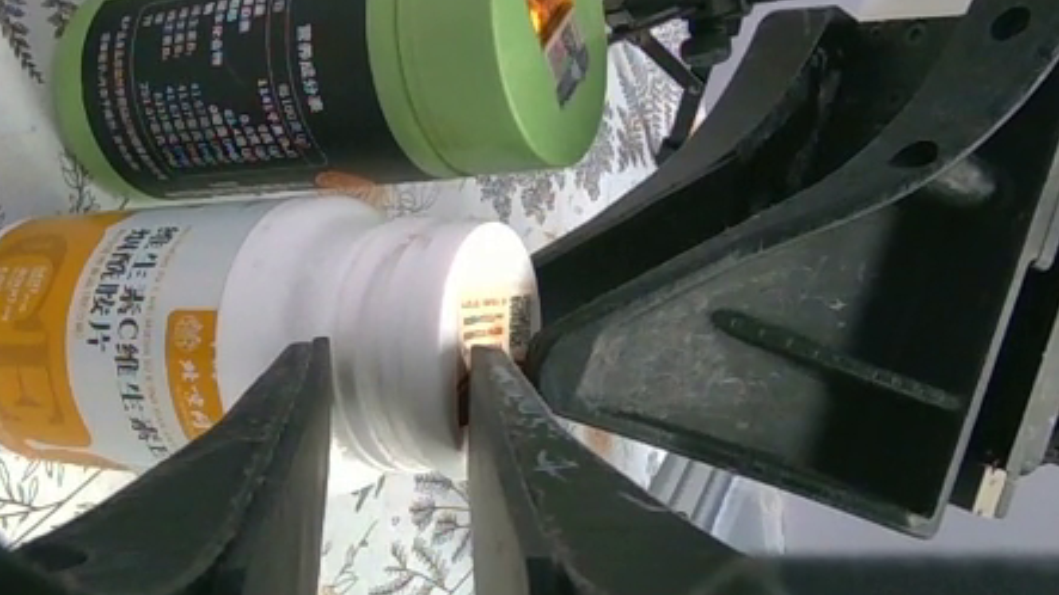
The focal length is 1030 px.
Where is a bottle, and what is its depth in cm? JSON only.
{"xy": [378, 56], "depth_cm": 17.4}
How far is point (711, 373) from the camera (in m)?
0.17
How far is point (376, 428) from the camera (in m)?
0.15
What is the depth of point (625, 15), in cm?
44.5
